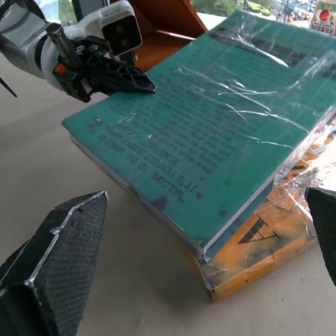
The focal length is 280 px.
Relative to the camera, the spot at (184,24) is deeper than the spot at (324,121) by 31.6 centimeters.
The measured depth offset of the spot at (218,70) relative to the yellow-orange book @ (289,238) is 4.5 centimeters.
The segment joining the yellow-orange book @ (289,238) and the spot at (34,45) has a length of 30.9 centimeters.
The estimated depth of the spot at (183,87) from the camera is 23.0 centimeters.
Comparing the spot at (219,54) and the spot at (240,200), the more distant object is the spot at (219,54).
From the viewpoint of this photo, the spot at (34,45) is 29.6 centimeters away.
